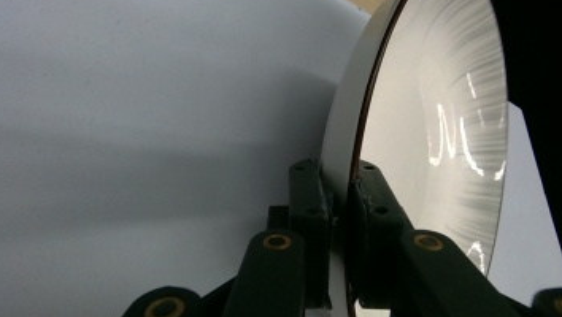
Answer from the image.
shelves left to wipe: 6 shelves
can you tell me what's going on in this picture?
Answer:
a black gripper is pinching the edge of a glossy white dish with a brown rim, which looks tipped up on its side in this view. there's a plain pale surface to the left with soft shadows across it, and a dark area at the top right.
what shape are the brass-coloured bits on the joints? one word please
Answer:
round
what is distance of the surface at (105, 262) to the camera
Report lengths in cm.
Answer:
9.9 cm
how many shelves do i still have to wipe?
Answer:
you've got 6 shelves left to wipe.
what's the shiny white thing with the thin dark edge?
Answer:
it's a dish, like a plate or shallow bowl.
